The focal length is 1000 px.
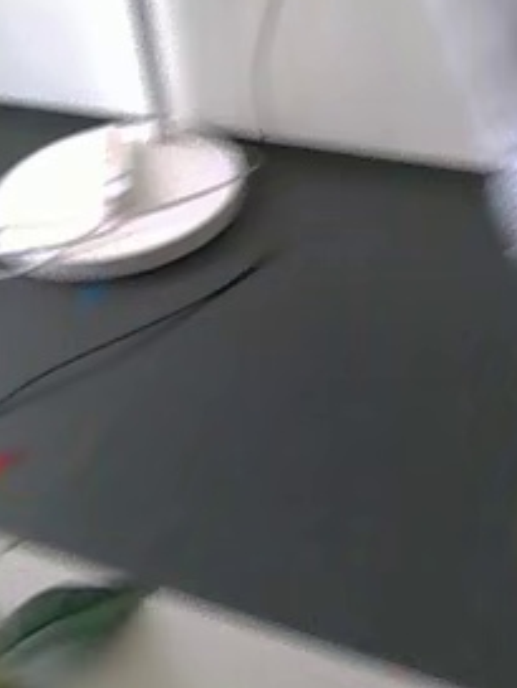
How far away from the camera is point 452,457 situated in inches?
60.49

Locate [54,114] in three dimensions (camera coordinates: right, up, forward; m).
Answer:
(-0.536, 0.601, 2.534)

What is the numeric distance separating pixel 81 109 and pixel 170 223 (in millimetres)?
666

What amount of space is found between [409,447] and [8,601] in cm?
110.6

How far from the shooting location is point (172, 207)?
2056mm

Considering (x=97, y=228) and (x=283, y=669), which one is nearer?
(x=283, y=669)

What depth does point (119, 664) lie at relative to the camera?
47.8cm

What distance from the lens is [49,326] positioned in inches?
73.97

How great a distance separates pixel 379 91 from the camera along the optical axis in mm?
2094

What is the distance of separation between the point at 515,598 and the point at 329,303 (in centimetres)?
66.5

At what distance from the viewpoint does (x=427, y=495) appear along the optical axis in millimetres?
1489

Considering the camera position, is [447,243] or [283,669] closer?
[283,669]

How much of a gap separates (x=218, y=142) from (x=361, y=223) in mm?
445

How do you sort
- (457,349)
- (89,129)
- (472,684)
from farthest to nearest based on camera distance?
(89,129)
(457,349)
(472,684)

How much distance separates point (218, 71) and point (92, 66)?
1.191 ft

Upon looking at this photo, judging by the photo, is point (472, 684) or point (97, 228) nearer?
point (472, 684)

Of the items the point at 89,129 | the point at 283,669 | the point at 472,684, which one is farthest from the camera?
the point at 89,129

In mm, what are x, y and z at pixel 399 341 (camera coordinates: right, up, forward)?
(244, 10, 1743)

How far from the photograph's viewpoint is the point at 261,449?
1.591m

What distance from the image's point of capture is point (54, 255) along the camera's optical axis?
6.493ft

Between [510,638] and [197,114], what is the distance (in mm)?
1452

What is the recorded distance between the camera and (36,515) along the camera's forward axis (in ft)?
5.062

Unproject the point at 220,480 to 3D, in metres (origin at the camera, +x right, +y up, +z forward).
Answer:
(-0.057, -0.198, 1.551)
